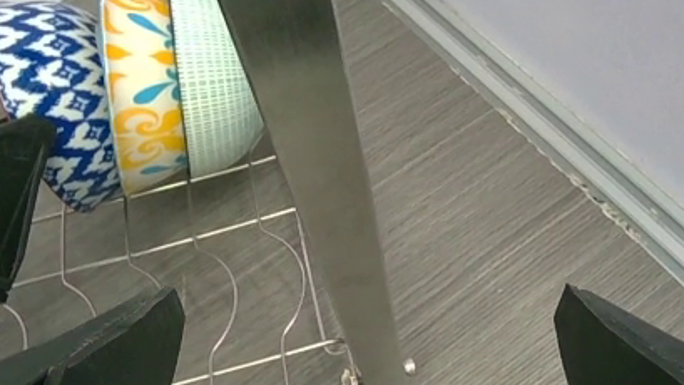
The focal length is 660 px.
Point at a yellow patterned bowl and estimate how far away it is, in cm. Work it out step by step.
Pixel: (137, 25)
Opposite edges: (108, 87), (176, 79)
Size in pixels = sqrt((176 - 108)**2 + (87 - 79)**2) = 68 px
Actual size ~ 3.2 cm
Distance from the camera = focal length * actual size / size in pixels = 660 * 3.2 / 68 = 31.1 cm
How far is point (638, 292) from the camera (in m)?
0.366
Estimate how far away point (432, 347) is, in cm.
36.6
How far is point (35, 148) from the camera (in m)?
0.294
